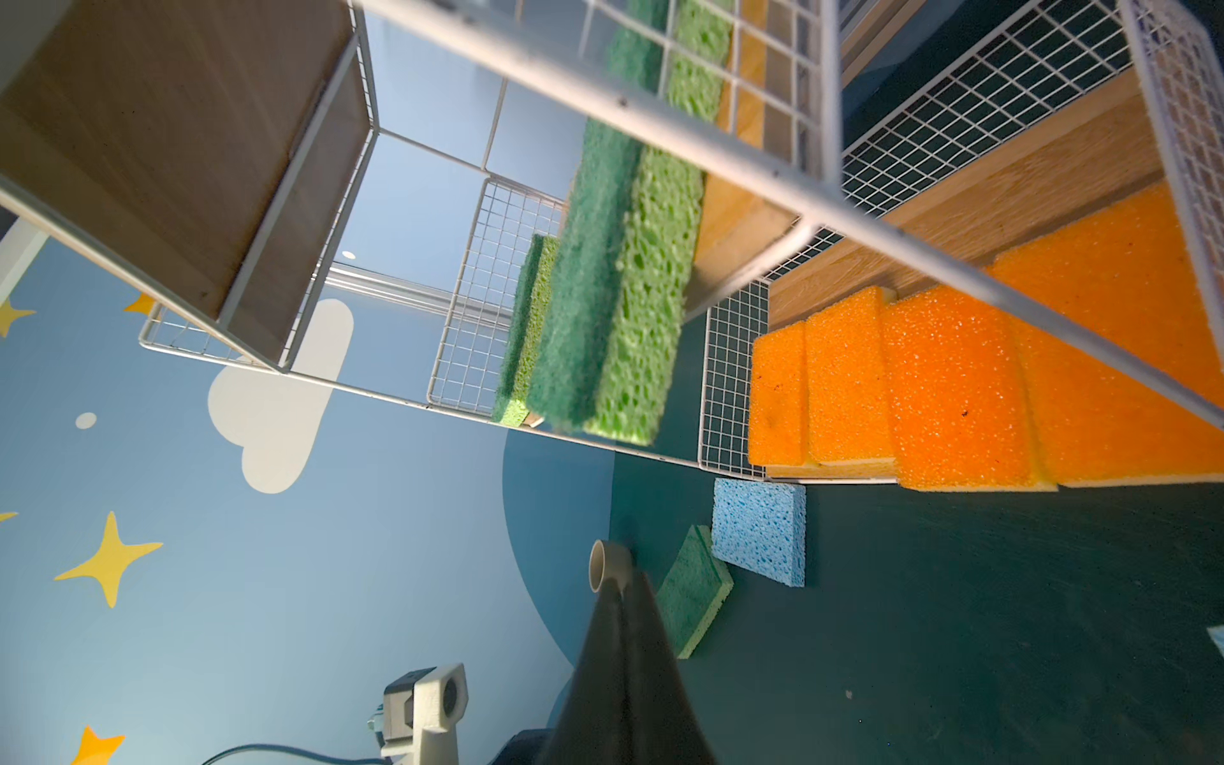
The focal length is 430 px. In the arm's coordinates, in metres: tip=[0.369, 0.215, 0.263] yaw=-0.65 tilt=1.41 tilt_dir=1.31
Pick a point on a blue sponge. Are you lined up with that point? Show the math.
Blue sponge: at (758, 511)
Spot straight below the gripper: (1200, 670)
Offset right in the picture ≈ -0.211 m
Offset up in the picture ≈ 0.134 m
Picture right, in the arm's axes = (cos(yaw), sin(yaw)) = (cos(-0.65), sin(-0.65)) = (0.796, -0.605)
Picture up, in the arm's axes = (-sin(yaw), cos(yaw)) = (0.605, 0.796)
Move = offset right × picture right + offset up × picture up = -0.211 × (0.796, -0.605) + 0.134 × (0.605, 0.796) = (-0.087, 0.234) m
Goal = tip + move = (0.369, 0.215) + (-0.087, 0.234) = (0.282, 0.449) m
Length of the move = √((-0.087)² + 0.234²) = 0.250 m
Lined up (within 0.02 m)? 0.250 ≥ 0.02, so no
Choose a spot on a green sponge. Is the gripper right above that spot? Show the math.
Green sponge: at (695, 591)
Spot straight below the gripper: (1200, 670)
Offset right in the picture ≈ -0.331 m
Offset up in the picture ≈ 0.094 m
Picture right, in the arm's axes = (cos(yaw), sin(yaw)) = (cos(-0.65), sin(-0.65)) = (0.796, -0.605)
Picture up, in the arm's axes = (-sin(yaw), cos(yaw)) = (0.605, 0.796)
Move = offset right × picture right + offset up × picture up = -0.331 × (0.796, -0.605) + 0.094 × (0.605, 0.796) = (-0.207, 0.275) m
Goal = tip + move = (0.369, 0.215) + (-0.207, 0.275) = (0.162, 0.490) m
Length of the move = √((-0.207)² + 0.275²) = 0.344 m
Lined up (within 0.02 m)? 0.344 ≥ 0.02, so no
